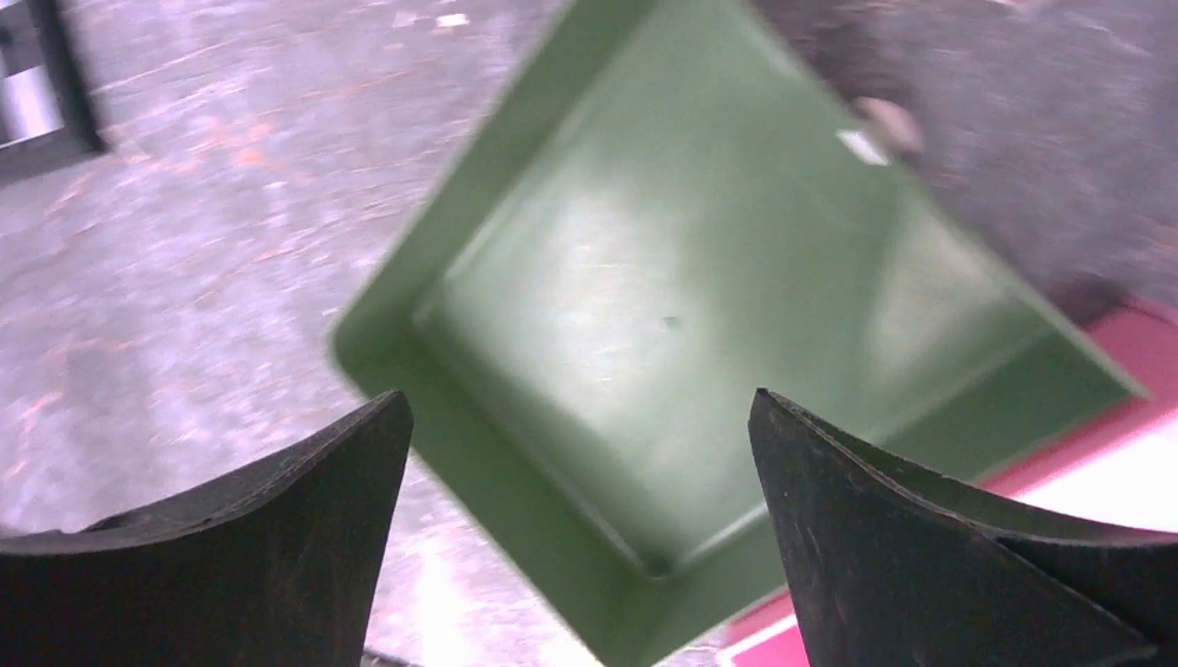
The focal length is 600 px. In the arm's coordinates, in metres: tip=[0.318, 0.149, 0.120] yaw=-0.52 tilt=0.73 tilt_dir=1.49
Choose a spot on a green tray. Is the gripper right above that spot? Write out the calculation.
Green tray: pixel (677, 250)
Spot straight below the gripper: (673, 319)
Offset right in the picture ≈ 0.001 m
Offset up in the picture ≈ 0.028 m
Picture right, in the arm's axes = (cos(yaw), sin(yaw)) = (cos(-0.52), sin(-0.52)) = (0.868, -0.497)
Picture up, in the arm's axes = (-sin(yaw), cos(yaw)) = (0.497, 0.868)
Move = offset right × picture right + offset up × picture up = 0.001 × (0.868, -0.497) + 0.028 × (0.497, 0.868) = (0.015, 0.024) m
Target = tip + move = (0.318, 0.149) + (0.015, 0.024) = (0.333, 0.173) m
Length of the move = √(0.015² + 0.024²) = 0.028 m
Lined up (within 0.02 m)? 0.028 ≥ 0.02, so no
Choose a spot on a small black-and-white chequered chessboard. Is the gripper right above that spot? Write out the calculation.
Small black-and-white chequered chessboard: pixel (46, 118)
Spot straight below the gripper: (673, 319)
Offset right in the picture ≈ -0.348 m
Offset up in the picture ≈ 0.092 m
Picture right, in the arm's axes = (cos(yaw), sin(yaw)) = (cos(-0.52), sin(-0.52)) = (0.868, -0.497)
Picture up, in the arm's axes = (-sin(yaw), cos(yaw)) = (0.497, 0.868)
Move = offset right × picture right + offset up × picture up = -0.348 × (0.868, -0.497) + 0.092 × (0.497, 0.868) = (-0.256, 0.253) m
Target = tip + move = (0.318, 0.149) + (-0.256, 0.253) = (0.062, 0.402) m
Length of the move = √((-0.256)² + 0.253²) = 0.360 m
Lined up (within 0.02 m)? 0.360 ≥ 0.02, so no
